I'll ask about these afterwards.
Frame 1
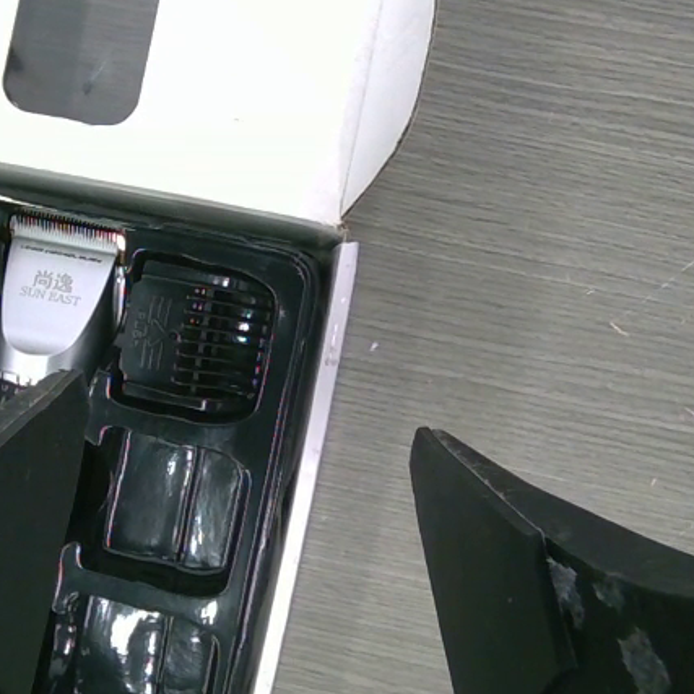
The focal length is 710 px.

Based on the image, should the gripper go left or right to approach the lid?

Left

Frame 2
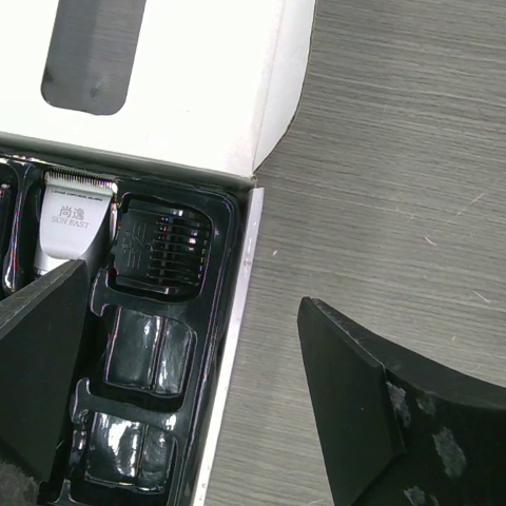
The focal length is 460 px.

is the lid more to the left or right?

Left

